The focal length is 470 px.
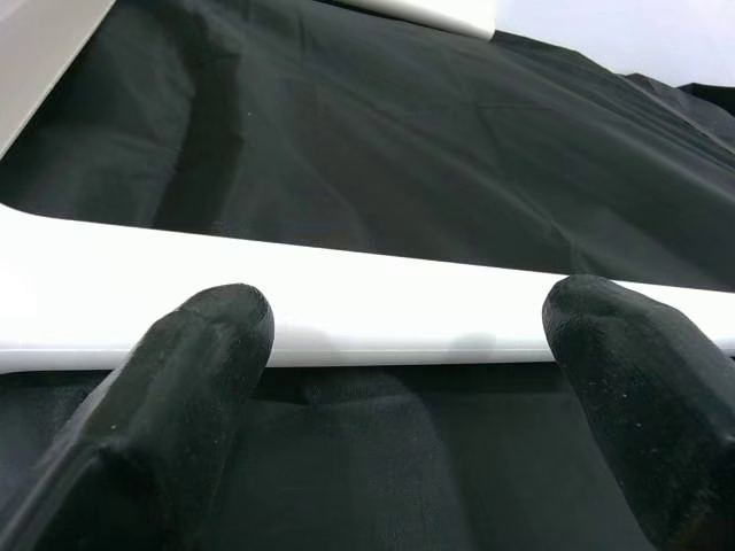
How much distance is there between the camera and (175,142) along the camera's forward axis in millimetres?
219

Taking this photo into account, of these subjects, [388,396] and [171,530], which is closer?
[171,530]

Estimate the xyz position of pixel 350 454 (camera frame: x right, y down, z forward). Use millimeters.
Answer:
(-6, 53, 138)

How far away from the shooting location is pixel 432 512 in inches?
5.18

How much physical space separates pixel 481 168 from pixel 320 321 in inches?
7.62

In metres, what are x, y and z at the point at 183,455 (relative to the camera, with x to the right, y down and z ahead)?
(-0.026, 0.025, 0.064)

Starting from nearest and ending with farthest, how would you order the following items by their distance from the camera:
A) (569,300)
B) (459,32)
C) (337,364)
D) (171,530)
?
(171,530) < (569,300) < (337,364) < (459,32)

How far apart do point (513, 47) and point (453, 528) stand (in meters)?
0.590

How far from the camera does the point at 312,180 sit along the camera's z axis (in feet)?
0.745

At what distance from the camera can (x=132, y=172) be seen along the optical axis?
193mm

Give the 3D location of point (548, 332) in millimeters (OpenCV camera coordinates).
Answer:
(39, 12, 102)

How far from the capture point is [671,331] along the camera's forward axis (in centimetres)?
7.1

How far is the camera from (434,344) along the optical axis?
0.464ft

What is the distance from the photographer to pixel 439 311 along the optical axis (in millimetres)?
143

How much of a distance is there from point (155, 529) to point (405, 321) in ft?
0.285

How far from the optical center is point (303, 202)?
21.2cm

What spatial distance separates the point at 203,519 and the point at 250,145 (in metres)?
0.190

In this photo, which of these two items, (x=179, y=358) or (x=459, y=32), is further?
(x=459, y=32)

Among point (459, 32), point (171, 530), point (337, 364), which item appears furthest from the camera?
point (459, 32)

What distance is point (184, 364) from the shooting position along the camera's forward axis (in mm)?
67

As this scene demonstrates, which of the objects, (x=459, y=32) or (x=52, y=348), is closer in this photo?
(x=52, y=348)

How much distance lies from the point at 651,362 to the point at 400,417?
0.312ft

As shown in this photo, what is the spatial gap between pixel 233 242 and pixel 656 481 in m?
0.112
